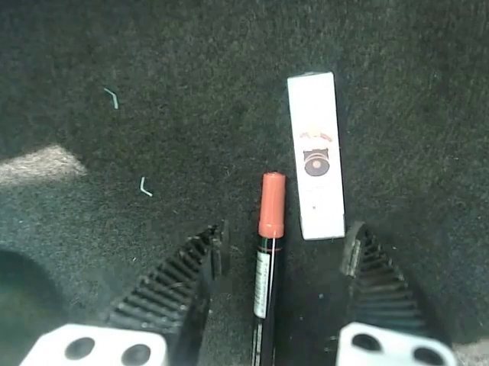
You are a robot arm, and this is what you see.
[request] Which would be easier to squeeze onto a nearly full shelf, the white box located at (x=311, y=91) or the orange cap located at (x=270, y=226)?
[reply] the orange cap
[request] A snug case is made for the white box located at (x=311, y=91) and another for the orange cap located at (x=270, y=226). Which case should the gripper reach for to store the orange cap located at (x=270, y=226), the bigger box or the smaller box?
[reply] the smaller box
